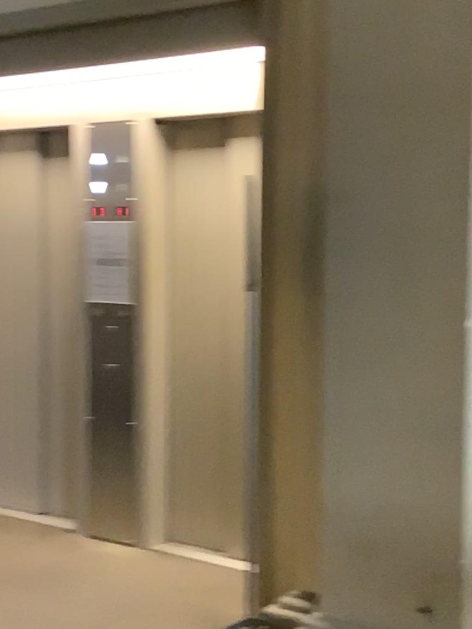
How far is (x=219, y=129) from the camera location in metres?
4.92

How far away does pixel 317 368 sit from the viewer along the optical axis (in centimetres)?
357

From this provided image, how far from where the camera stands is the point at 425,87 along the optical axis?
127 inches

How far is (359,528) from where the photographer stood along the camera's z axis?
3459 mm

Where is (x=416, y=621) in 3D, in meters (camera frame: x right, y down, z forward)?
(0.60, 1.03, 3.36)

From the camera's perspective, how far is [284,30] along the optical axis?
3878 mm

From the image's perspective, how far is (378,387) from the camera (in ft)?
11.1

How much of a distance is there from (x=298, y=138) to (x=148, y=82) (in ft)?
4.41

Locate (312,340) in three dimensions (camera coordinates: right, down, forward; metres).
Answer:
(0.28, 0.09, 3.63)

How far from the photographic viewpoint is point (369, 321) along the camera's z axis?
340 centimetres

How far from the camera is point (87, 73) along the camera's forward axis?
4905 millimetres

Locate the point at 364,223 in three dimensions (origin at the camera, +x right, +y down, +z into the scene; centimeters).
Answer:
(44, -31, 338)

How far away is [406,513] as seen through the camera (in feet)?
11.0
